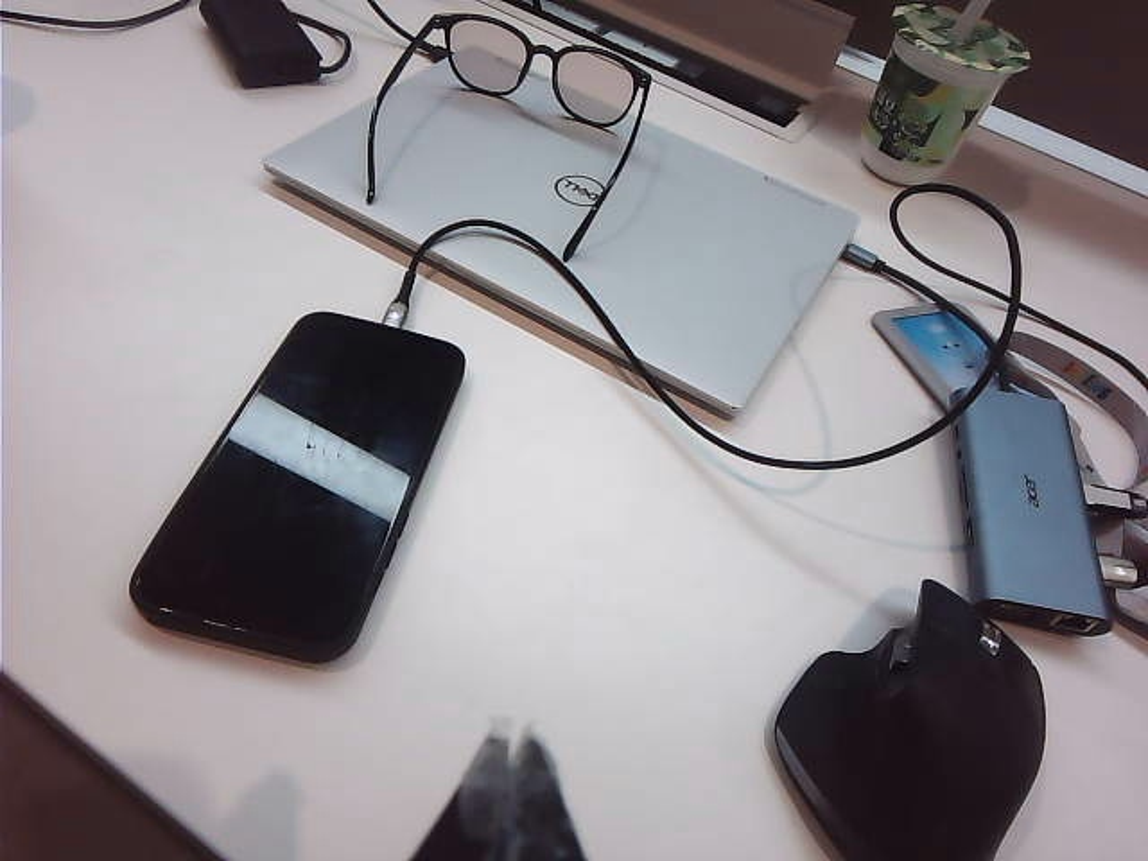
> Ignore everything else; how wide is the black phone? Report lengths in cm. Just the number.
8.4
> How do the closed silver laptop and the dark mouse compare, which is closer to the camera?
dark mouse
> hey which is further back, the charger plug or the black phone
charger plug
